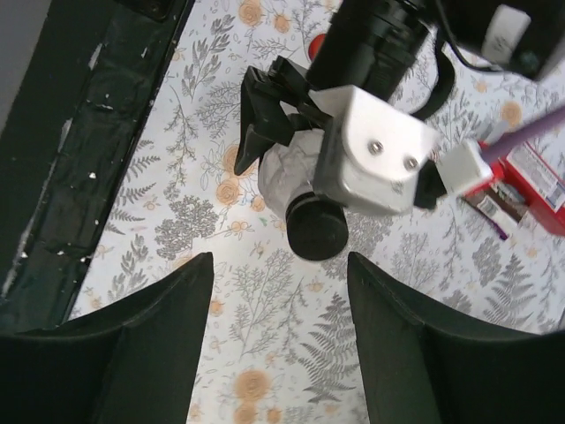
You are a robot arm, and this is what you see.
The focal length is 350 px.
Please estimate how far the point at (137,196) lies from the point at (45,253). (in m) Looks like 0.116 meters.
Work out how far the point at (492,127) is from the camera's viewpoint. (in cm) It's roughly 50.6 centimeters from the lens.
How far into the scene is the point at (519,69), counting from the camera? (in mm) Close to 165 millimeters.
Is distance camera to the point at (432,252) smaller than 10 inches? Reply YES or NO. NO.
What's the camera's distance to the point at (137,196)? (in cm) Somewhere near 39.7 centimeters.
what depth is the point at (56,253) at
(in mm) I'd say 384 millimeters.
